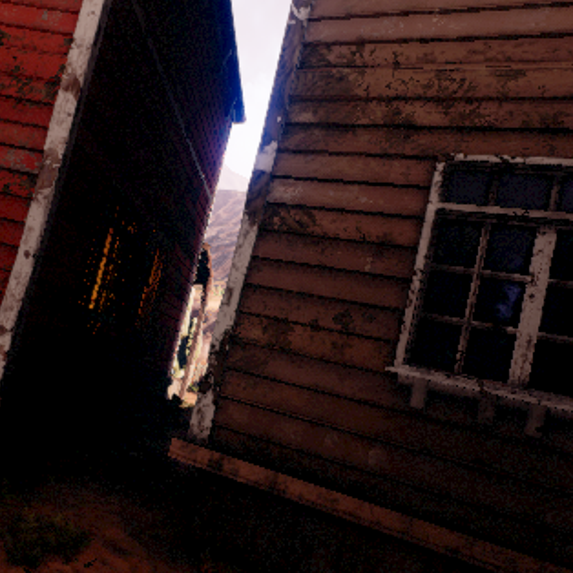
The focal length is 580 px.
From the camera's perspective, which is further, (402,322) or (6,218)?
(6,218)

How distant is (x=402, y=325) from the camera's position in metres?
3.95

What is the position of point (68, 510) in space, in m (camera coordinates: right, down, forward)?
(-1.72, 1.76, 4.33)

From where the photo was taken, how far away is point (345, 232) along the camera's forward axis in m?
4.25

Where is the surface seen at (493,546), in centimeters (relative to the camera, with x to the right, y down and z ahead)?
(114, 148, 348)

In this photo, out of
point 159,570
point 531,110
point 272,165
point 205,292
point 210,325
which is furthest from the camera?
point 210,325

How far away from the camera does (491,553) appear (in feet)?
11.4

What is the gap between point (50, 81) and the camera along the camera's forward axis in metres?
4.92

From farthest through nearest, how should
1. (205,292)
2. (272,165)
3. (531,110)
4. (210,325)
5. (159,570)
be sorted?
(210,325) > (205,292) > (272,165) > (531,110) > (159,570)

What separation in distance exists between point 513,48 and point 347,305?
2011mm

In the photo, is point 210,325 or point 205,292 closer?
point 205,292

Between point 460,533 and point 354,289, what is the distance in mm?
1628

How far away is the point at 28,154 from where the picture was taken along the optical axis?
4.82 meters

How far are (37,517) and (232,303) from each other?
203cm

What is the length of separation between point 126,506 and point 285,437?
5.76ft

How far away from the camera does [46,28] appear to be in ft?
16.3

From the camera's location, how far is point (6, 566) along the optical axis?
10.2ft

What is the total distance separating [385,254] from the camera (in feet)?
13.6

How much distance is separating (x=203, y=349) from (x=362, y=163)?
19.4m

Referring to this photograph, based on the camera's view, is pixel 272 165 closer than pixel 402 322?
No

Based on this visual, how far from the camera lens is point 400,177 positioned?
13.8 ft

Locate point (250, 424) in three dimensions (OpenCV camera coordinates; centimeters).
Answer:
(-28, 99, 417)

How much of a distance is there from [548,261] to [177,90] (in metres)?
5.89
